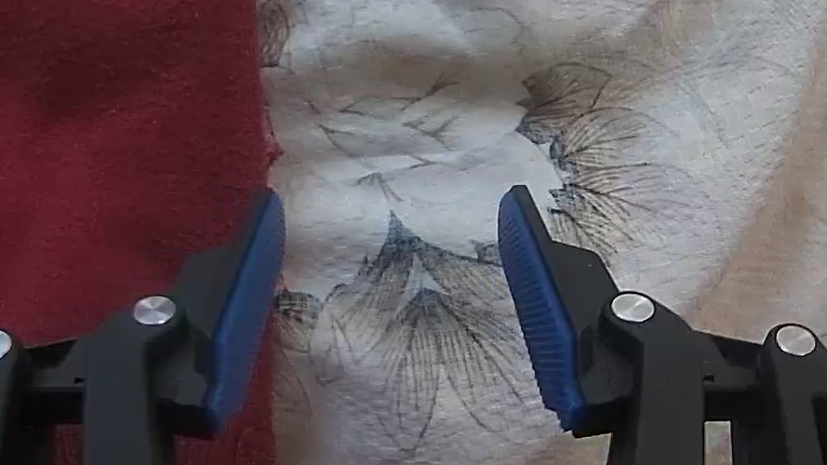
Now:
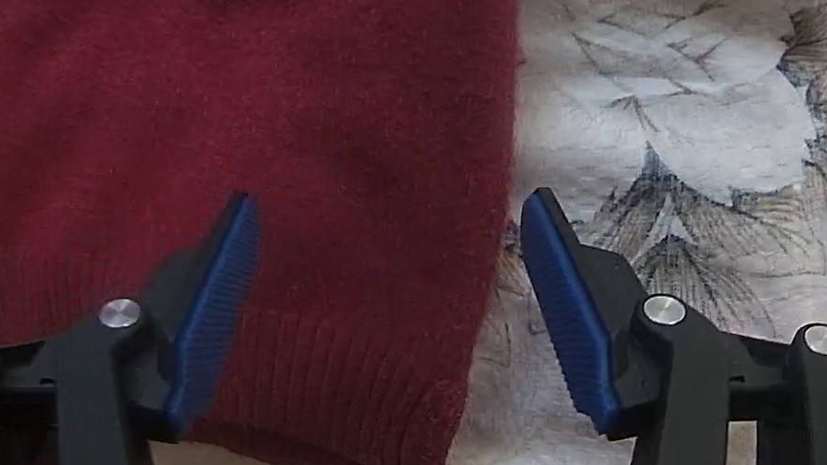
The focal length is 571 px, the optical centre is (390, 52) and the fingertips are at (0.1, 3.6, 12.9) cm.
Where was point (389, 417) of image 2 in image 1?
out of view
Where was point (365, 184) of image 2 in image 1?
[161, 268]
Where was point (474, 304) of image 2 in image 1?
[262, 361]
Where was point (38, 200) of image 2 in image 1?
out of view
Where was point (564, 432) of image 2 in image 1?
out of view
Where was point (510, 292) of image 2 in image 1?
[292, 350]
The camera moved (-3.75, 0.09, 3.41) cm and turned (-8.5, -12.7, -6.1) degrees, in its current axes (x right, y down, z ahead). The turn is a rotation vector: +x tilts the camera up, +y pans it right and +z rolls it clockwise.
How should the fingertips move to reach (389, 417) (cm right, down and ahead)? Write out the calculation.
Match in image 1: out of view, so can't triangulate
Depth by eye ≈ 15.4 cm
Right of the camera ≈ 0.0 cm
Down from the camera ≈ 11.5 cm
Offset = (right, down, depth) − fingertips = (0.0, 11.5, 15.4) − (0.1, 3.6, 12.9) = (-0.1, 7.9, 2.5) cm
Would the fingertips close on that exact spot? no
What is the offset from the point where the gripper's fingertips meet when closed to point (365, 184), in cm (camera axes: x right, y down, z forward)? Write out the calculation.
Match in image 1: (161, 268)
Lens distortion: too large to triangulate
Depth by eye ≈ 17.5 cm
Right of the camera = (x − centre x) × depth / focal length = (365 − 390) × 17.5 / 571 = -0.8 cm
Down from the camera = (y − centre y) × depth / focal length = (184 − 52) × 17.5 / 571 = 4.0 cm
Offset = (right, down, depth) − fingertips = (-0.8, 4.0, 17.5) − (0.1, 3.6, 12.9) = (-0.9, 0.4, 4.6) cm
Would the fingertips close on that exact spot? no
